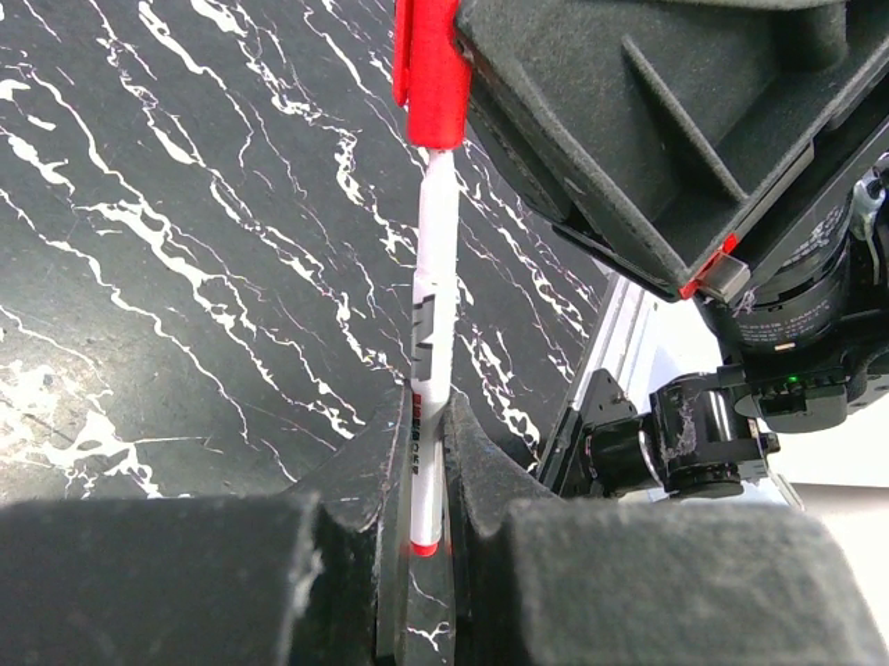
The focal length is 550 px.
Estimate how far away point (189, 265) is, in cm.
29.9
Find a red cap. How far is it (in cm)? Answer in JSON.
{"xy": [431, 77], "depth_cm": 9.6}
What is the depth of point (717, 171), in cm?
12.0
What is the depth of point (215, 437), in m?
0.276
